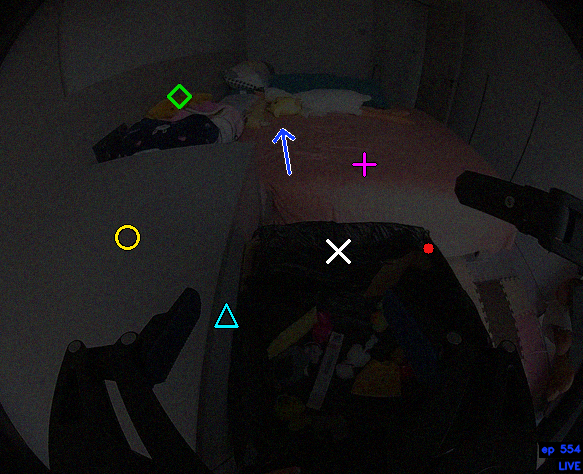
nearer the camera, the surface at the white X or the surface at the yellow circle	the surface at the yellow circle
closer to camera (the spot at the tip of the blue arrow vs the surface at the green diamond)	the surface at the green diamond
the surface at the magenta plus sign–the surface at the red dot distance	26.0 inches
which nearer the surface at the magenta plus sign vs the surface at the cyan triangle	the surface at the cyan triangle
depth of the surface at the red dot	13.3 inches
